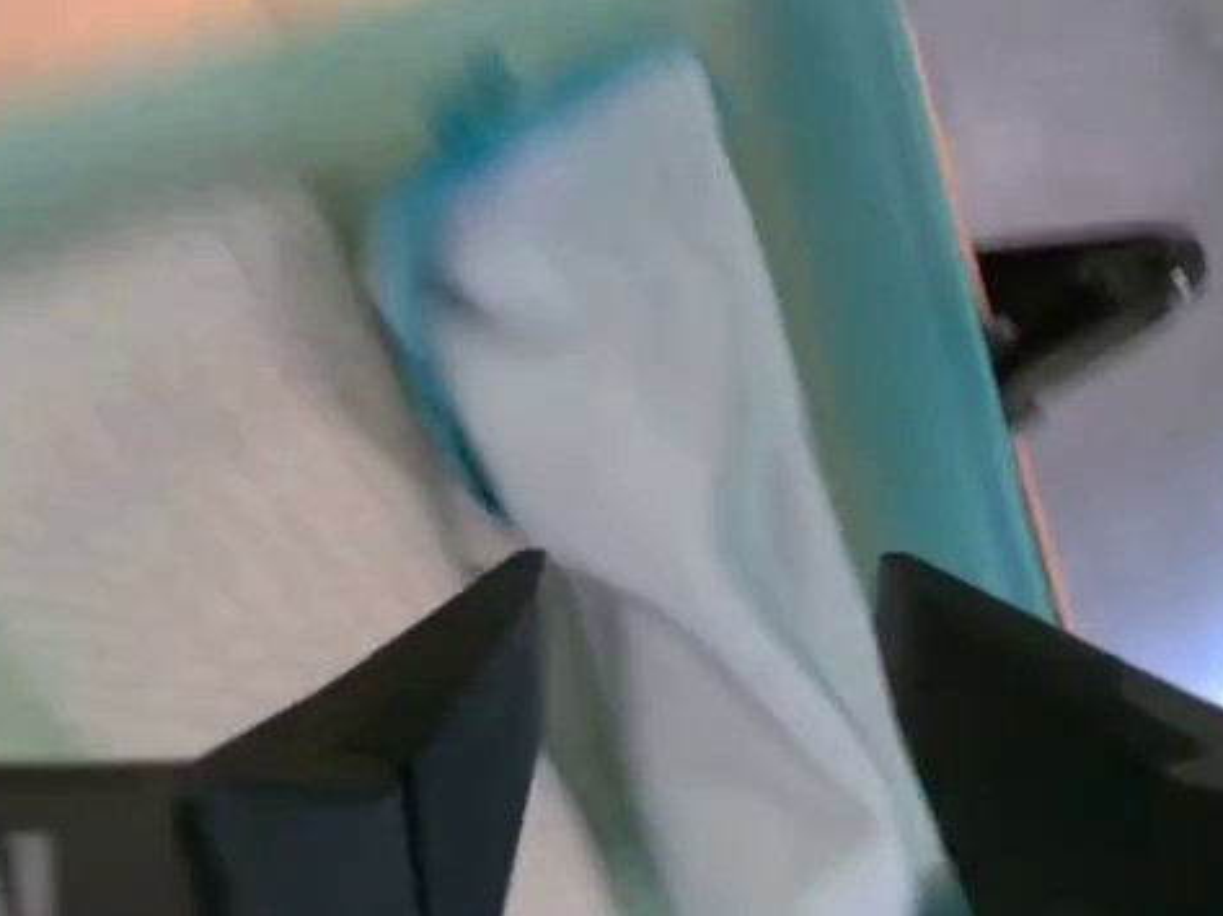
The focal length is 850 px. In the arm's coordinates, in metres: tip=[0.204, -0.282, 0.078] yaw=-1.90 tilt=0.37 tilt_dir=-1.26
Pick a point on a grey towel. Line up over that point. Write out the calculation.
Grey towel: pixel (115, 539)
Spot straight below the gripper: (614, 534)
Gap right in the image ≈ -0.082 m
Gap up in the image ≈ 0.001 m
Image right, in the arm's axes = (cos(yaw), sin(yaw)) = (cos(-1.90), sin(-1.90)) = (-0.323, -0.946)
Image up, in the arm's axes = (-sin(yaw), cos(yaw)) = (0.946, -0.323)
Move = gap right × image right + gap up × image up = -0.082 × (-0.323, -0.946) + 0.001 × (0.946, -0.323) = (0.027, 0.077) m
Goal = tip + move = (0.204, -0.282) + (0.027, 0.077) = (0.231, -0.205) m
Length of the move = √(0.027² + 0.077²) = 0.082 m
Lined up before the move (within 0.02 m)? 0.082 ≥ 0.02, so no
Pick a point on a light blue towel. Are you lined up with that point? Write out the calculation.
Light blue towel: pixel (629, 433)
Spot straight below the gripper: (614, 534)
Gap right in the image ≈ 0.004 m
Gap up in the image ≈ 0.017 m
Image right, in the arm's axes = (cos(yaw), sin(yaw)) = (cos(-1.90), sin(-1.90)) = (-0.323, -0.946)
Image up, in the arm's axes = (-sin(yaw), cos(yaw)) = (0.946, -0.323)
Move = gap right × image right + gap up × image up = 0.004 × (-0.323, -0.946) + 0.017 × (0.946, -0.323) = (0.015, -0.009) m
Goal = tip + move = (0.204, -0.282) + (0.015, -0.009) = (0.219, -0.291) m
Length of the move = √(0.015² + (-0.009)²) = 0.017 m
Lined up (within 0.02 m)? 0.017 < 0.02, so yes
